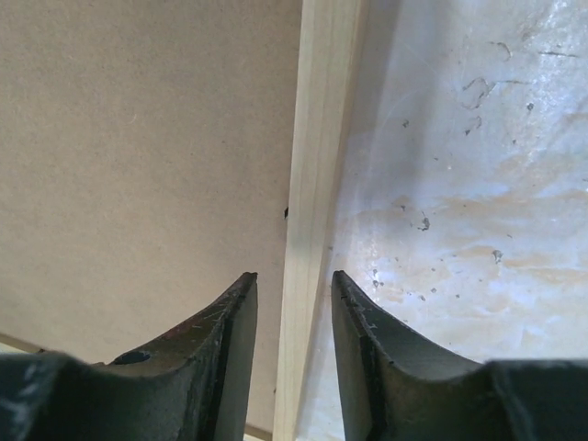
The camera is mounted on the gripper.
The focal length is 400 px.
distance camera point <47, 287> 27.3 cm.
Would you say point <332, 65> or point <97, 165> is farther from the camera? Point <97, 165>.
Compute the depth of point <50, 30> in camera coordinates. 14.7 cm.
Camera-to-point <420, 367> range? 6.5 cm.
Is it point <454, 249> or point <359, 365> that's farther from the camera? Point <454, 249>.
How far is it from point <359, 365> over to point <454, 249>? 9.4 cm.
